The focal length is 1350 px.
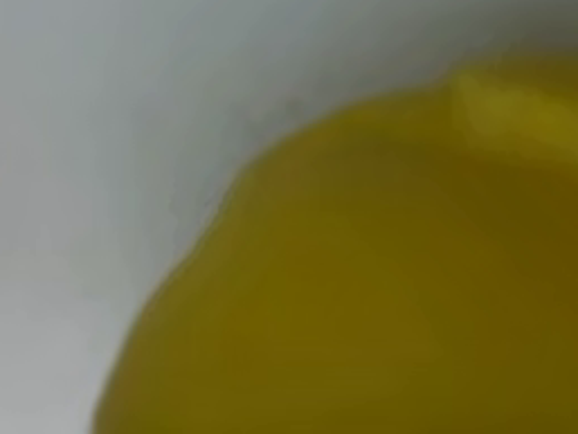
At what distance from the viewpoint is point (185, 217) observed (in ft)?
0.500

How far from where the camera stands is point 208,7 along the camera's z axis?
0.477 feet

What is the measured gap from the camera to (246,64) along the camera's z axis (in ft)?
0.477

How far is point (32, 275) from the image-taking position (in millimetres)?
161

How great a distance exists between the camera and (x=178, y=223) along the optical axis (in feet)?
0.502

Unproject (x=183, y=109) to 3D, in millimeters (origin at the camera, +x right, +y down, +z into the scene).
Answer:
(-11, -12, 149)

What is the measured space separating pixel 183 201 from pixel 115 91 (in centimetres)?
1.4

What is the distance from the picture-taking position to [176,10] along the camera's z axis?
0.147m

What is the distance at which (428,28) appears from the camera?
13.8 centimetres

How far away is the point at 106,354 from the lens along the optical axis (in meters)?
0.160

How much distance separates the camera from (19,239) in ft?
0.525

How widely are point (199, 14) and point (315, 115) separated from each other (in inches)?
0.65

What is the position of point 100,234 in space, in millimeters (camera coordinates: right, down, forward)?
(-21, 2, 157)

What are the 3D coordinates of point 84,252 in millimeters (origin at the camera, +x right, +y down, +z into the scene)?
(-23, 4, 158)
